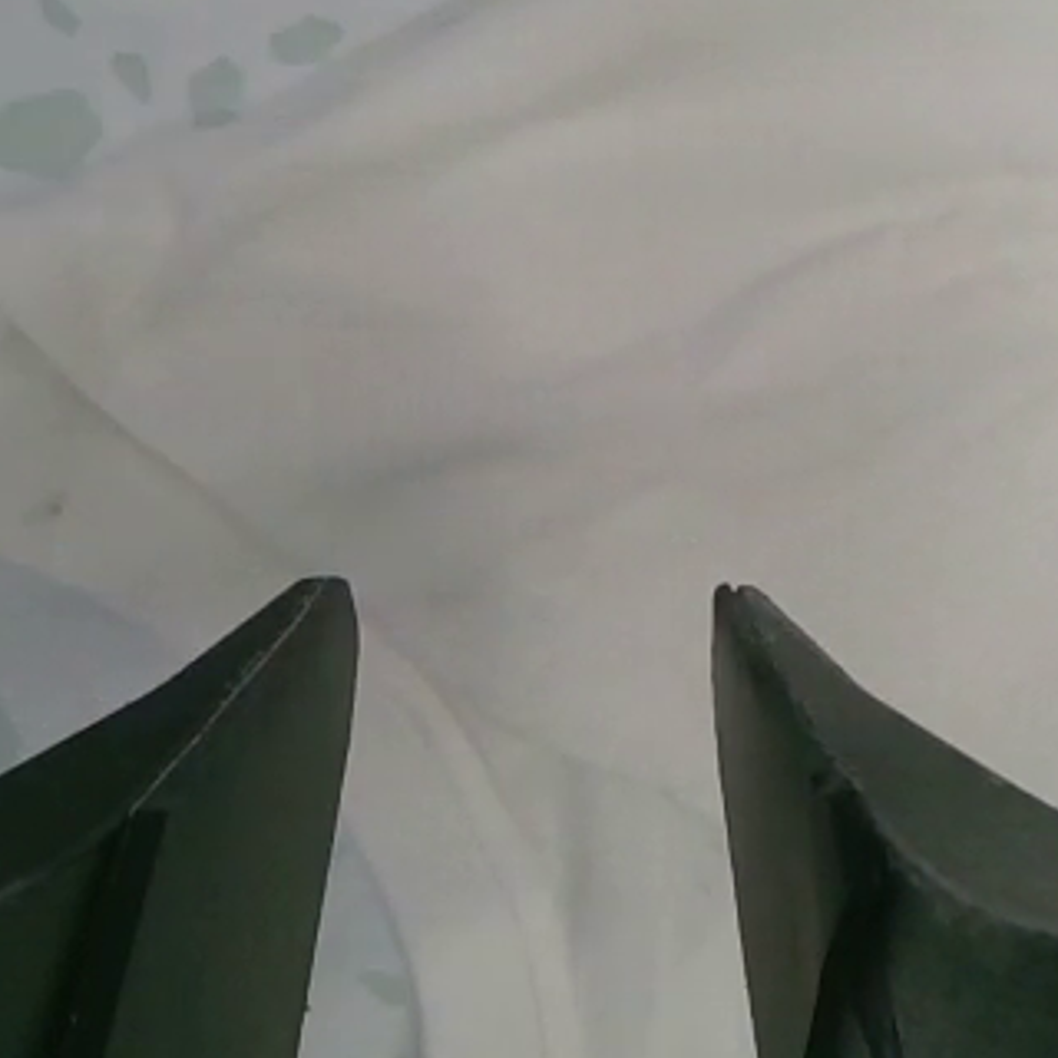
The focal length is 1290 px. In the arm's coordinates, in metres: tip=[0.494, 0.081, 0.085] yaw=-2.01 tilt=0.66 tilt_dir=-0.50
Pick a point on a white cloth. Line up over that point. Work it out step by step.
White cloth: pixel (1053, 236)
Where the gripper would land: (526, 457)
Gap right in the picture ≈ 0.091 m
Gap up in the picture ≈ 0.037 m
Picture right, in the arm's axes = (cos(yaw), sin(yaw)) = (cos(-2.01), sin(-2.01)) = (-0.425, -0.905)
Picture up, in the arm's axes = (-sin(yaw), cos(yaw)) = (0.905, -0.425)
Move = gap right × picture right + gap up × picture up = 0.091 × (-0.425, -0.905) + 0.037 × (0.905, -0.425) = (-0.005, -0.098) m
Goal = tip + move = (0.494, 0.081) + (-0.005, -0.098) = (0.489, -0.017) m
Distance to move = √((-0.005)² + (-0.098)²) = 0.098 m
Lined up already (within 0.02 m)? 0.098 ≥ 0.02, so no
